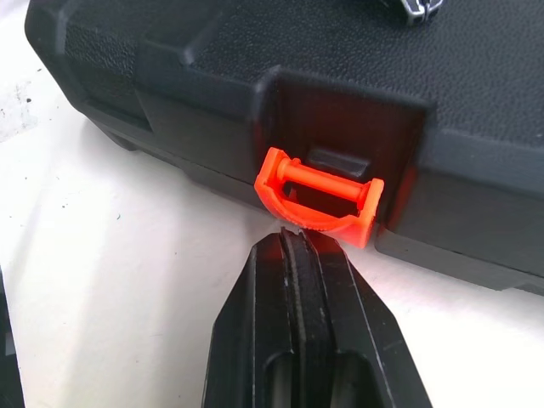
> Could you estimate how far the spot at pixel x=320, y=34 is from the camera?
~3.0 in
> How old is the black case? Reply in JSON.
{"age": null, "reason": "The photo can't show how old the case is."}
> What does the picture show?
A black gripper points at a bright orange plastic latch on a textured black plastic case, which rests on a scuffed white surface.
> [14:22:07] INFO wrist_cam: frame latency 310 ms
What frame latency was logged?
310 ms
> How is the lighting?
Bright, with some washed-out white areas.
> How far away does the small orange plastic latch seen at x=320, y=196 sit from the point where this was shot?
~3.4 in
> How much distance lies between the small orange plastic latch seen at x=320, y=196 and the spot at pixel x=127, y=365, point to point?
~3.4 in
